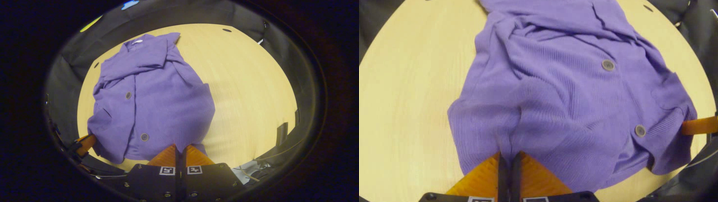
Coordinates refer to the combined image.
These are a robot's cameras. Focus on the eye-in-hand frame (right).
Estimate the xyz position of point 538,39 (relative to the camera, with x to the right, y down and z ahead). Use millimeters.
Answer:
(3, -123, 257)

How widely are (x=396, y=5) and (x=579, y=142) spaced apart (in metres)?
0.979

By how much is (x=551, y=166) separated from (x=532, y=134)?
0.048 meters

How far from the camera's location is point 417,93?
0.634ft

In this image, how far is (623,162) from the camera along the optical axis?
0.619 ft

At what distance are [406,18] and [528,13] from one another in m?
0.375

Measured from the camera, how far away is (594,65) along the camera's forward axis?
0.796 feet

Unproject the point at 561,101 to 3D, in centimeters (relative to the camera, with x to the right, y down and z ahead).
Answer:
(3.1, 0.1, 20.6)

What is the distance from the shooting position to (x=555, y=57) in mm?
237

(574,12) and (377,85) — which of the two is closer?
(377,85)

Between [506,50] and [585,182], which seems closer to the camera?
[585,182]

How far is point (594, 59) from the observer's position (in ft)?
0.824

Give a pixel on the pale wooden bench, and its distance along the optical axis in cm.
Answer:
(401, 97), 18.5 cm

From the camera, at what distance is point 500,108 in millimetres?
188

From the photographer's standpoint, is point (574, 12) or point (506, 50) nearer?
point (506, 50)

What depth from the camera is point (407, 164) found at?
14.7 cm

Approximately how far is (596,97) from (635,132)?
0.094 metres

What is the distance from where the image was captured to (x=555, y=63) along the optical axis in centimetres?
23.5
